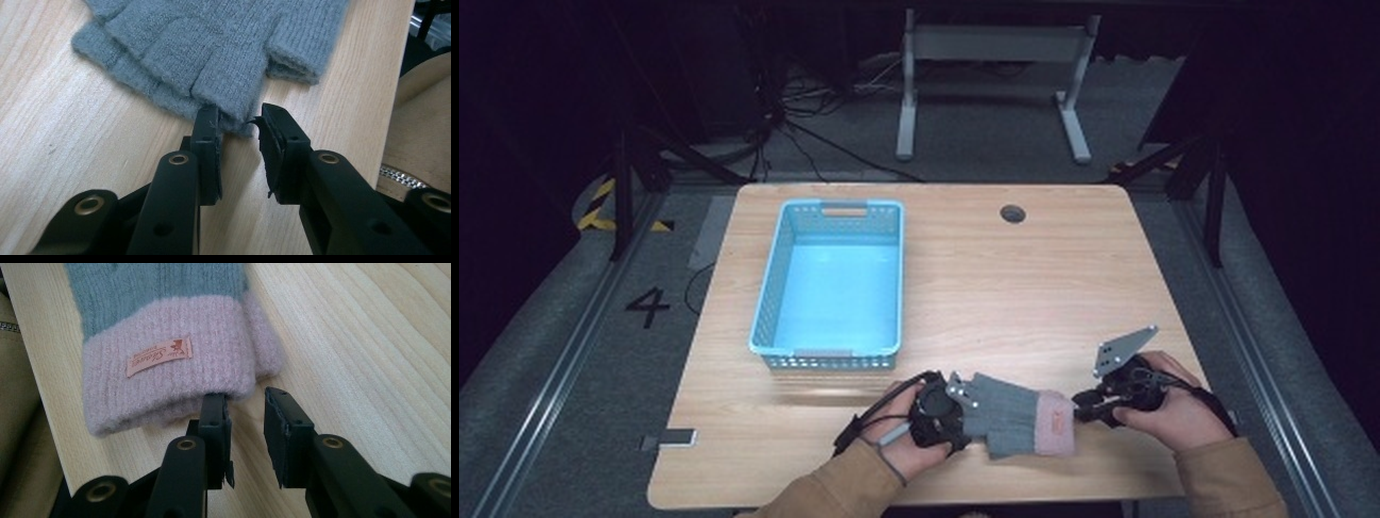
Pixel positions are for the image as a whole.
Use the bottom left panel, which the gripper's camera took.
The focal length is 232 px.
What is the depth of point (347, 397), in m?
0.12
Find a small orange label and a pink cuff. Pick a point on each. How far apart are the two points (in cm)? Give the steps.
Small orange label: at (159, 357), depth ≈ 11.2 cm
Pink cuff: at (169, 369), depth ≈ 11.0 cm
Difference across the image ≈ 0.9 cm
Depth difference = 11.2 - 11.0 = 0.2 cm
Distance = sqrt(difference across the image^2 + depth difference^2) = sqrt(0.9^2 + 0.2^2) = 0.9 cm
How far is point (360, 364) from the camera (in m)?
0.13
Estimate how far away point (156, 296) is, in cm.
12.7
